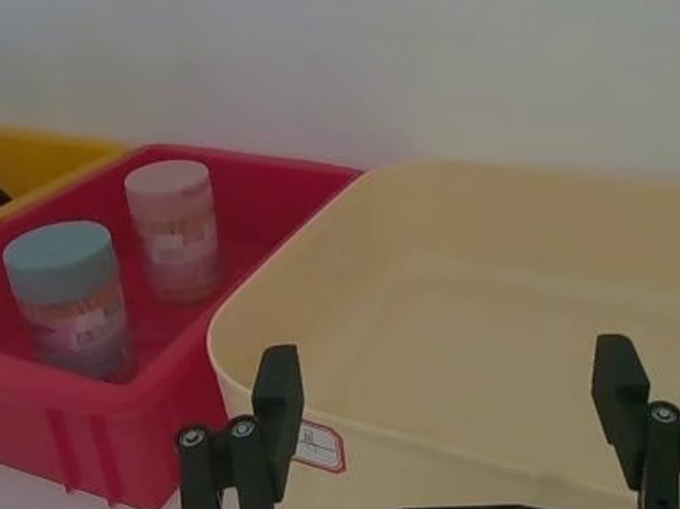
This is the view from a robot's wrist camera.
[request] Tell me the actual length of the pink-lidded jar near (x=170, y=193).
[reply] about 8.7 centimeters
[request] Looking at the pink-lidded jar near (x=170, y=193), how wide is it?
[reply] about 4.3 centimeters
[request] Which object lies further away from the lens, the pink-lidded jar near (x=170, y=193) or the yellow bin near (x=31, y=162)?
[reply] the yellow bin
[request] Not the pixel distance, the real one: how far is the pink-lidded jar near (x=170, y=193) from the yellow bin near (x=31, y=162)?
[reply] about 19.5 centimeters
